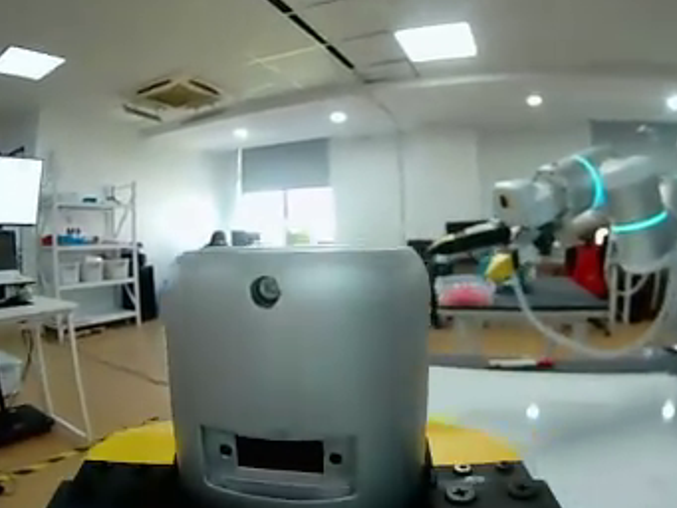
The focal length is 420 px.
Operator: Estimate how far from the lens the point at [332, 2] is.
Robot: 2.53 meters
Operator: Compute the depth of the point at [58, 427] in camera coordinates.
Robot: 1.79 meters
Operator: Roughly how far is the point at [58, 427] from the point at [332, 2] in the actual scene?
Robot: 3.18 meters
Operator: Estimate depth: the point at [344, 477].
Robot: 0.07 meters
Operator: Need to know if the point at [100, 157] is further from the camera than the point at [157, 163]. Return a boolean.
Robot: false
Operator: What is the depth value of the point at [461, 116]?
Robot: 4.69 meters
